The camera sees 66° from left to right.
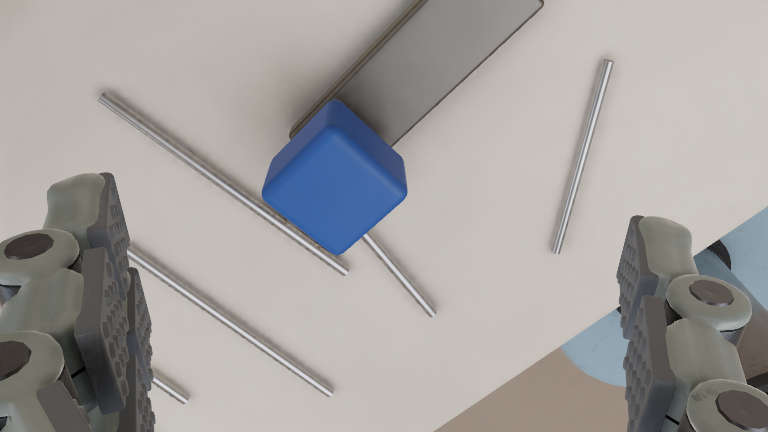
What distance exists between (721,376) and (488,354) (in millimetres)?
326

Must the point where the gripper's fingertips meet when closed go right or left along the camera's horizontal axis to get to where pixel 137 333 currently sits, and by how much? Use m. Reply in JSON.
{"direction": "left", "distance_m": 0.052}

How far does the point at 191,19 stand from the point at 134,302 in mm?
204

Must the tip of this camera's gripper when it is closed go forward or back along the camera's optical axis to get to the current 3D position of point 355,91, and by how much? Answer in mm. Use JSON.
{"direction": "forward", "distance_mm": 157}

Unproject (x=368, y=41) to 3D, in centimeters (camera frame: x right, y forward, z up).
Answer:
(-0.8, 30.4, 8.9)

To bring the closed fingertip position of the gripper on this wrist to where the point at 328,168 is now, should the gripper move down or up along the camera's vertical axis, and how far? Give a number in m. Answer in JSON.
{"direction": "up", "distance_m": 0.029}

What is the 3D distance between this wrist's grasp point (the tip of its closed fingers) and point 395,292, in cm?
24.5

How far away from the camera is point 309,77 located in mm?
313

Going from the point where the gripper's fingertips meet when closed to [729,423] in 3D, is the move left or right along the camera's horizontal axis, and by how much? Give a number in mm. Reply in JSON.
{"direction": "right", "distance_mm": 52}

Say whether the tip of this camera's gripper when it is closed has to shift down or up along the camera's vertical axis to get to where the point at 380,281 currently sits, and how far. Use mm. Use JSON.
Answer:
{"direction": "down", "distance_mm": 34}

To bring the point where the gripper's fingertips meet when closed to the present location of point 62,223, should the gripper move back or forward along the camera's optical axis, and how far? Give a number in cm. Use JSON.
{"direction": "back", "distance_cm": 3.2}

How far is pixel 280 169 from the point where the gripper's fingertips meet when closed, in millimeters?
130

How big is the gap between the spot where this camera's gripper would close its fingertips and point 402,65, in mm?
173

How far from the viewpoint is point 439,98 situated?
0.306 m

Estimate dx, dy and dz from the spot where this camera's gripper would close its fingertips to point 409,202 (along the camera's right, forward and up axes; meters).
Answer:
(0.016, 0.207, 0.016)

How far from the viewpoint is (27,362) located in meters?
0.081

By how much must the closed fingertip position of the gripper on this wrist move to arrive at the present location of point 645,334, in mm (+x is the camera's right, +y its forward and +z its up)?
(49, -37, -13)

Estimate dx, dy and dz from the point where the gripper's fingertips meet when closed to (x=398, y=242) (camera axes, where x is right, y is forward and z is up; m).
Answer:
(0.010, 0.221, -0.008)

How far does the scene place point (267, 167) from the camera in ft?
1.111

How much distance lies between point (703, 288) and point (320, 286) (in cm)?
28.8
